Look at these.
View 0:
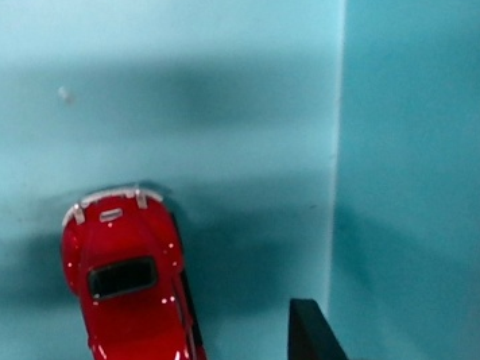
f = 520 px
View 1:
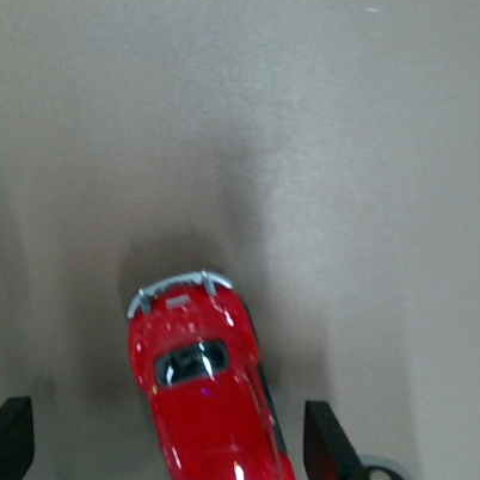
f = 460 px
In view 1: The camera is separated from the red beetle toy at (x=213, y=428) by 15.0 centimeters.
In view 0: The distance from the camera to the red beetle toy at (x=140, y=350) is 19.0 centimeters.
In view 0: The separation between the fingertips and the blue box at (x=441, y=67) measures 11.8 centimeters.
